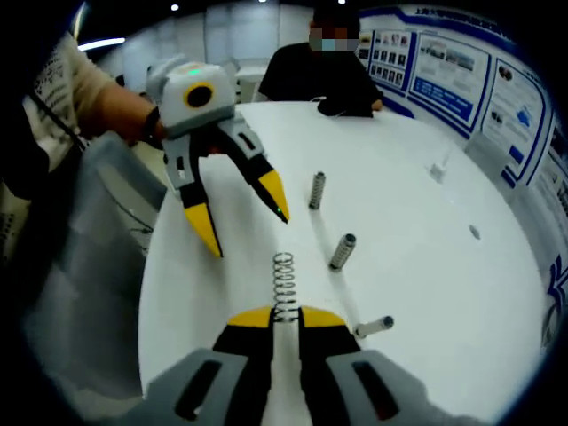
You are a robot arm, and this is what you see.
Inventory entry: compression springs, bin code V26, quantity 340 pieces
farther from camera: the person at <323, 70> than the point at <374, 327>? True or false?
True
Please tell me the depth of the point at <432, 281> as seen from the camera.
It's 0.187 metres away.
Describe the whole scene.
Small metal parts stand and lie on a large white table, with a gripper reaching in from the bottom and another one held over the left side. A person in dark clothing sits at the far end, and someone's arm is visible on the left. Blue and white display panels line the wall on the right.
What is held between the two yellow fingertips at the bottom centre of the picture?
It is a thin metal coil spring.
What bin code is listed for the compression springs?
V26
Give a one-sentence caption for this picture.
Two grippers with yellow-tipped fingers work over a white table with small metal parts on it.
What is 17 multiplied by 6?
17 multiplied by 6 is 102.
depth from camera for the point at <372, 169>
It's about 0.339 metres away.
